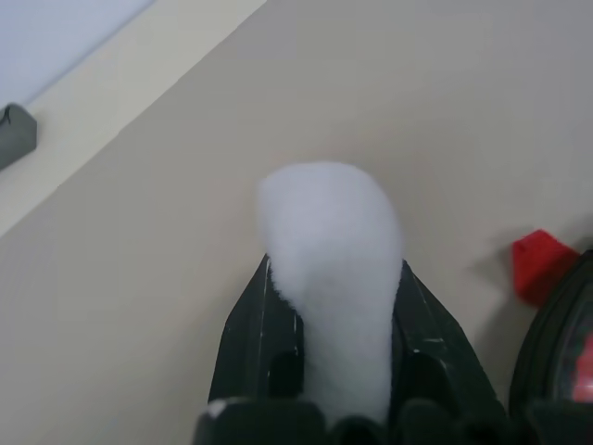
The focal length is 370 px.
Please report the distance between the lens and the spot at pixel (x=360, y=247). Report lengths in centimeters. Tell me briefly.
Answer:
Approximately 6.6 cm.
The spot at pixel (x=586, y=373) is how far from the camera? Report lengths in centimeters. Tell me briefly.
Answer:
Estimated at 10.2 cm.
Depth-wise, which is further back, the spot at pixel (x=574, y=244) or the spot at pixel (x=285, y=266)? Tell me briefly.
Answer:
It's the spot at pixel (x=574, y=244).
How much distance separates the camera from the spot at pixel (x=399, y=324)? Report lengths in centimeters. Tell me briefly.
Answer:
It's 6.2 cm away.
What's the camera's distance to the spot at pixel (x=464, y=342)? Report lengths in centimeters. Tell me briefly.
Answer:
It's about 6.1 cm away.
